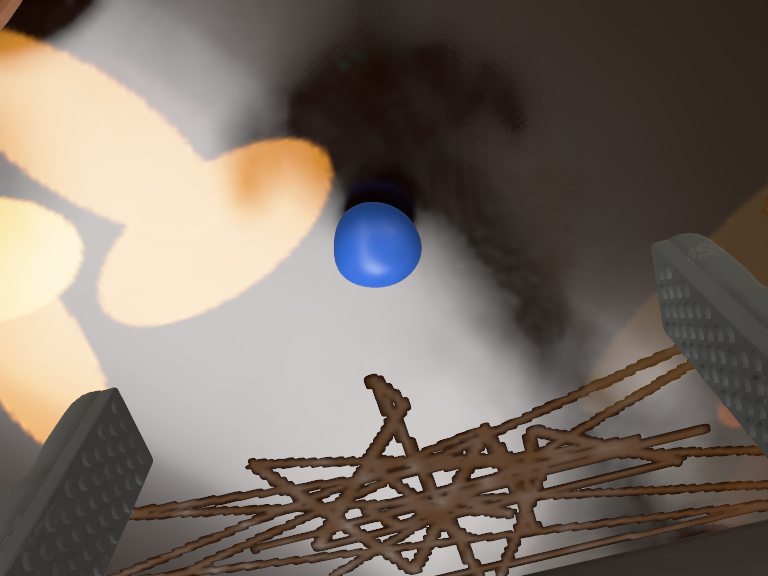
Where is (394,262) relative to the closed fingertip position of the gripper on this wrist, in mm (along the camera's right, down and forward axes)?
(2, -22, 59)

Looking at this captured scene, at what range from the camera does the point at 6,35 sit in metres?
0.206

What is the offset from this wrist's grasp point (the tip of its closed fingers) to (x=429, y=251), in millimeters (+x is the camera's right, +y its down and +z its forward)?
(14, -26, 84)

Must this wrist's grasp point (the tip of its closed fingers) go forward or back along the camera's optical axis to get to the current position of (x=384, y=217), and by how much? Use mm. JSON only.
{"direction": "forward", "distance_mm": 59}

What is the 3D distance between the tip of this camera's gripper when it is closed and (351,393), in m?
0.107

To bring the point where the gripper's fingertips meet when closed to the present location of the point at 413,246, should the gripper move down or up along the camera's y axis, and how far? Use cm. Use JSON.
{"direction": "up", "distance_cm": 2.6}

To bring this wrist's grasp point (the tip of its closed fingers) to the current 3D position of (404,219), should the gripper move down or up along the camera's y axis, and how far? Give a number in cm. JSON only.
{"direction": "up", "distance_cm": 3.4}

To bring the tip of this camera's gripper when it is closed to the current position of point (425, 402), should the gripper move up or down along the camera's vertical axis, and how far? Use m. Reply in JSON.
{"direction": "down", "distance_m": 0.026}

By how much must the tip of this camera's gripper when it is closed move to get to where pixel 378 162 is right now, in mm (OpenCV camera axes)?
(-2, -52, 71)

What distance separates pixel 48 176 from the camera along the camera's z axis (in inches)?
8.75

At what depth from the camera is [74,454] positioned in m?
0.132

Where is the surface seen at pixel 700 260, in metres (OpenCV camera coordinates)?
(0.056, -0.005, 0.129)

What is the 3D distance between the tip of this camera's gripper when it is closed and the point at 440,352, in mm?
101

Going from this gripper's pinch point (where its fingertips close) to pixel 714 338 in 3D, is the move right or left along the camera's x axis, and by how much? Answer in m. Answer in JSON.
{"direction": "right", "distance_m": 0.052}

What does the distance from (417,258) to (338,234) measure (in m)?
0.024

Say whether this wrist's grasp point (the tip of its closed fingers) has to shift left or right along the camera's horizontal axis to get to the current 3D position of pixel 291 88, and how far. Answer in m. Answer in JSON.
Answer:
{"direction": "left", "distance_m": 0.028}

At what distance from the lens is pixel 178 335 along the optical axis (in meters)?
0.245

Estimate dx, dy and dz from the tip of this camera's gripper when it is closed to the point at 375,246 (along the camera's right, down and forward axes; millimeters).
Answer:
(-3, -26, 57)

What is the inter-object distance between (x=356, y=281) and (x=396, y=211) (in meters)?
0.024

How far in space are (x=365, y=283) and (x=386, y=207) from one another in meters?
0.023
